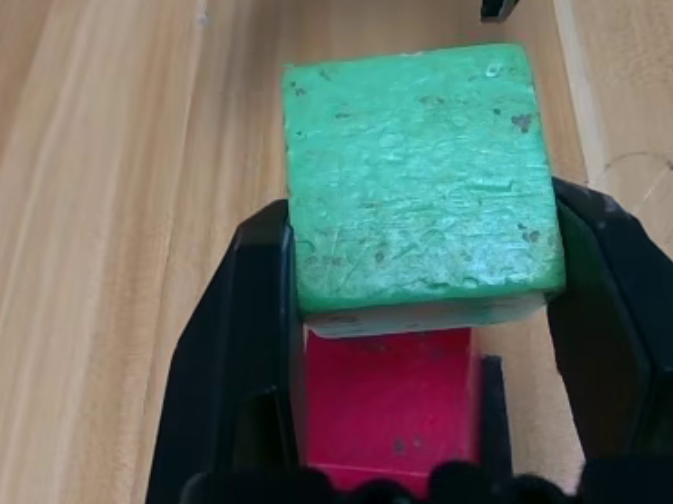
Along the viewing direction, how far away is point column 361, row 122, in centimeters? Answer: 11
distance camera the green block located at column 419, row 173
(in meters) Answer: 0.11
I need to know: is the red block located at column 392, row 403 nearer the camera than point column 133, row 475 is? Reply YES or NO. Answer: YES.
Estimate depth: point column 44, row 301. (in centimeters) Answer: 24
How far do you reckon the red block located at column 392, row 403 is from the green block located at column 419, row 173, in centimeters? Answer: 7
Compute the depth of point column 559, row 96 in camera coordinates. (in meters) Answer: 0.23
